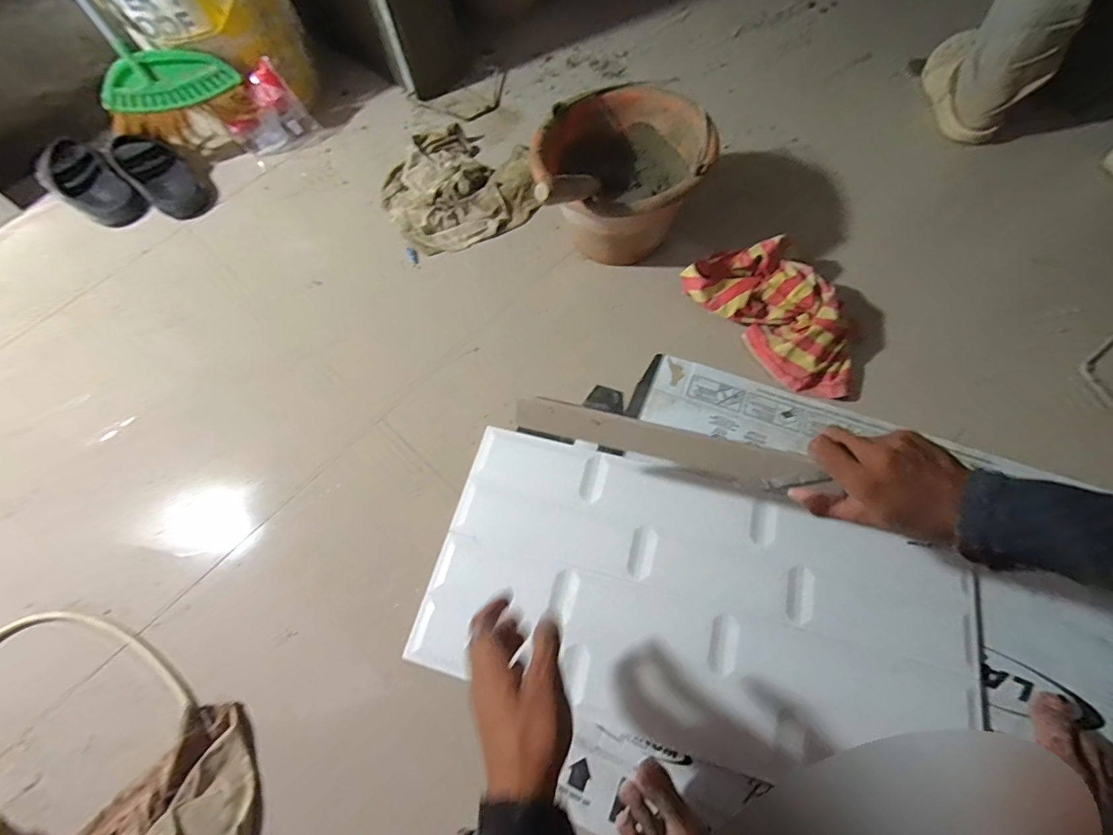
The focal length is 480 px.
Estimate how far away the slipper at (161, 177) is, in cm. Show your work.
Edges: (116, 136), (205, 213)
True size parallel to the image plane ≈ 21.8 cm
Size in pixels = √((205 − 116)² + (213 − 136)²) = 118 px
Distance from the camera = focal length × true size / size in pixels = 480 × 21.8 / 118 = 88.7 cm
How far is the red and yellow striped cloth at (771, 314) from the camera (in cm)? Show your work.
Edges: (703, 259), (848, 398)
True size parallel to the image plane ≈ 28.4 cm
Size in pixels = √((848 − 703)² + (398 − 259)²) = 201 px
Distance from the camera = focal length × true size / size in pixels = 480 × 28.4 / 201 = 67.8 cm
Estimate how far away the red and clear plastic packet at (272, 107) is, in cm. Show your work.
Edges: (259, 59), (314, 132)
True size parallel to the image plane ≈ 17.0 cm
Size in pixels = √((314 − 259)² + (132 − 59)²) = 91 px
Distance from the camera = focal length × true size / size in pixels = 480 × 17.0 / 91 = 89.7 cm
